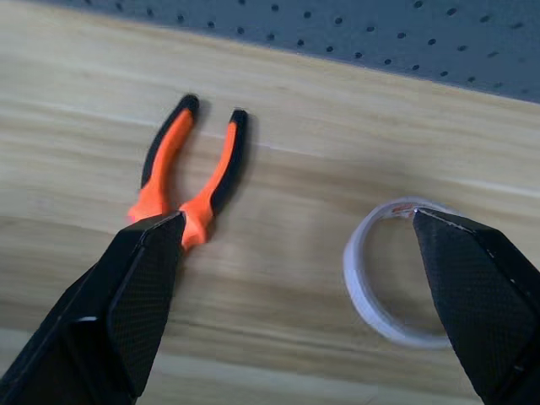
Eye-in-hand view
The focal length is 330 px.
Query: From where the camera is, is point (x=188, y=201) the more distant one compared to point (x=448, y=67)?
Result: no
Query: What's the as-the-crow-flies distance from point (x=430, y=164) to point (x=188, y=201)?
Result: 17.3 centimeters
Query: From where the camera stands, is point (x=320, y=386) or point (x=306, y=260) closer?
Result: point (x=320, y=386)
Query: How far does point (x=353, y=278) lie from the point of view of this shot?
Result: 18.4 centimeters
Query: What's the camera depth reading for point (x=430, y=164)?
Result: 23.7 centimeters
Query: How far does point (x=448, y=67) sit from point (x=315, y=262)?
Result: 22.8 centimeters
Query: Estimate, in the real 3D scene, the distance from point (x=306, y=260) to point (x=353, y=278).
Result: 2.8 centimeters
